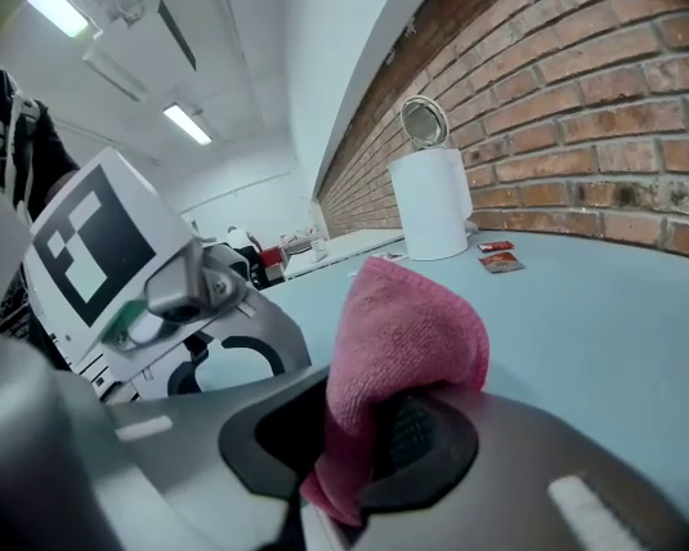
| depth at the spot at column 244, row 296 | 10.7 centimeters. |
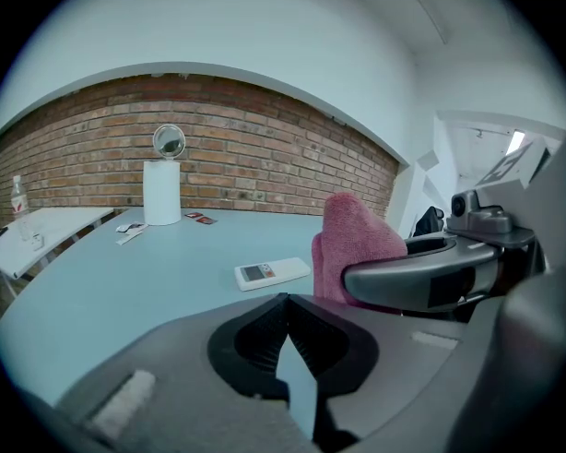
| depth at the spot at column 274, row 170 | 72.8 centimeters. |
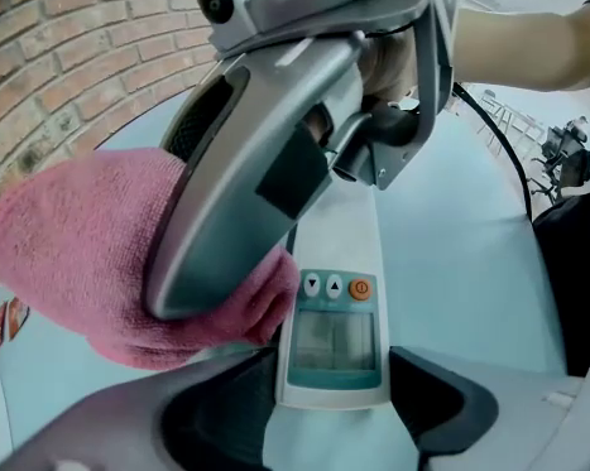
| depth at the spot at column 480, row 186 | 17.8 centimeters. |
